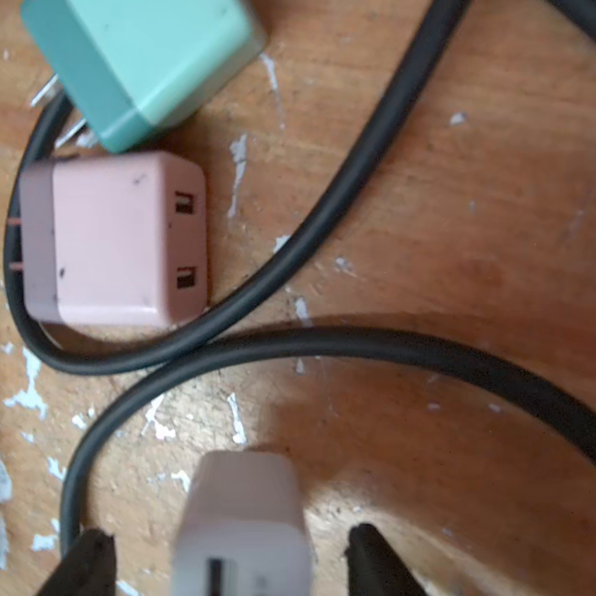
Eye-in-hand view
From where the picture was taken, the white plug located at (240, 564) is about 84 mm away.
The pink plug located at (111, 240) is at a depth of 113 mm.
A gripper closing on the pink plug located at (111, 240) needs an opening of about 50 mm.
Seen from the camera, the green plug located at (140, 15) lies at a depth of 102 mm.
